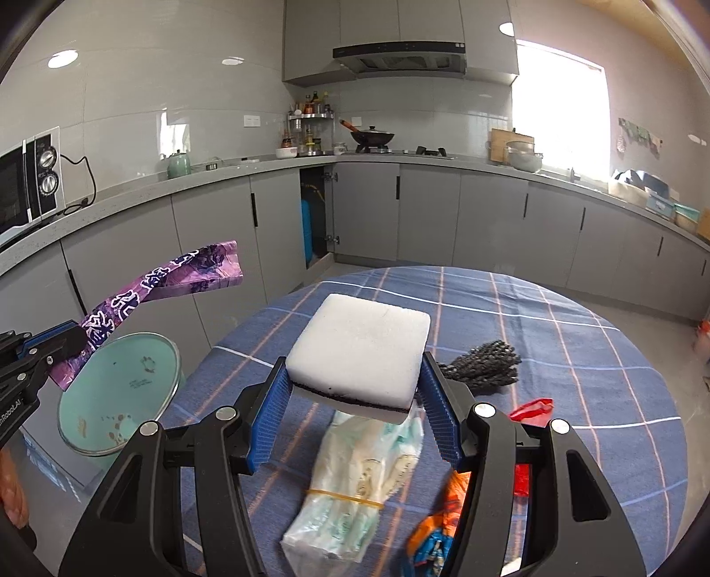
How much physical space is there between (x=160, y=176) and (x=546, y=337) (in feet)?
5.259

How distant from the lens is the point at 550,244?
1371 millimetres

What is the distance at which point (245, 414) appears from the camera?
0.247 feet

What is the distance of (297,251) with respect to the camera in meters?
1.465

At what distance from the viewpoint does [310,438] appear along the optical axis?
0.626ft

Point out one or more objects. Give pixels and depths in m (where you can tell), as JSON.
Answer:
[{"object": "blue plaid tablecloth", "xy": [577, 355], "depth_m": 0.246}, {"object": "purple wrapper", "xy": [169, 284], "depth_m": 0.174}, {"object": "bin", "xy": [120, 395]}, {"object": "red scrap", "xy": [530, 409], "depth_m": 0.157}, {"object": "dark underside", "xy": [353, 397], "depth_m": 0.101}, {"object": "orange wrapper", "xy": [442, 524]}]

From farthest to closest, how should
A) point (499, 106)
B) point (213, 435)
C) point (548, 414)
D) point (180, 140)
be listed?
point (499, 106), point (180, 140), point (548, 414), point (213, 435)

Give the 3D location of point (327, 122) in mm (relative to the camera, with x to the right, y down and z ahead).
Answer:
(-205, -1451, 2035)

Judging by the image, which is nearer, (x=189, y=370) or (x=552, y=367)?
(x=552, y=367)

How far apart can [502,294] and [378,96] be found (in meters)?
2.124

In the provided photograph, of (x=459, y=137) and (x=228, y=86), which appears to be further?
(x=459, y=137)

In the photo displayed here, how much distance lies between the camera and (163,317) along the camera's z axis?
73.5 cm

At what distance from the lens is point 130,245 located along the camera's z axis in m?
0.576

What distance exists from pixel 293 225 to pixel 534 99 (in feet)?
6.792

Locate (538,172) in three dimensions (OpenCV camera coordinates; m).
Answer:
(1.279, -0.804, 1.415)

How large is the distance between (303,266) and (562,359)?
1.438 meters

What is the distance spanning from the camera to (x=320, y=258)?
72.24 inches

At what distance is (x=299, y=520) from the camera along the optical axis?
108 millimetres
